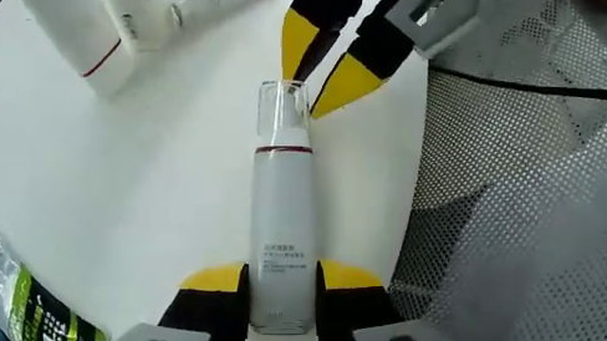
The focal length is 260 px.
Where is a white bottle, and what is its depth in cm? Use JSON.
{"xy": [282, 264], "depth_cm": 9.7}
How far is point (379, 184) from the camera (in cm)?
14.8
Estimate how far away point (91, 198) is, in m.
0.14
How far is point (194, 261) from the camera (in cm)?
12.6
